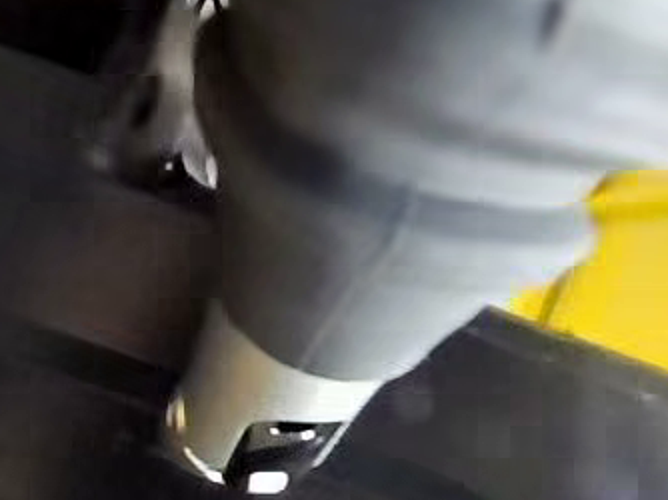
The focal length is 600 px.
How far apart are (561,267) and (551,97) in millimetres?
24

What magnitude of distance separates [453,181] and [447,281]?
1.3 cm

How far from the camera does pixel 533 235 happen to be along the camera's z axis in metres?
0.075

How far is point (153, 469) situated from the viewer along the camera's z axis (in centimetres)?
14.5

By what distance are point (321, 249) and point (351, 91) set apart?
0.064ft

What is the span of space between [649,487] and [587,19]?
15.3 cm

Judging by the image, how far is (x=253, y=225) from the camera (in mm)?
79

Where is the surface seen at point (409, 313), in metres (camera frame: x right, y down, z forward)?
(0.010, 0.009, 0.084)

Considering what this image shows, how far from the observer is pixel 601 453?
0.559ft

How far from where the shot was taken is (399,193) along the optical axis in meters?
0.071

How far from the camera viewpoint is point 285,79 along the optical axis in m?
0.067

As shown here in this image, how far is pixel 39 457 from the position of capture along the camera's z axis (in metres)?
0.143

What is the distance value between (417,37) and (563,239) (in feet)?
0.104

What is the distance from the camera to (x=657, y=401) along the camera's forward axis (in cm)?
17.4

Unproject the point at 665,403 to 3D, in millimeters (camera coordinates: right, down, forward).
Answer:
(87, 42, 174)

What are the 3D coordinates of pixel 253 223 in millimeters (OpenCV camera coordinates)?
(-11, -3, 79)

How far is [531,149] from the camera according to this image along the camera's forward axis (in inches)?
2.66
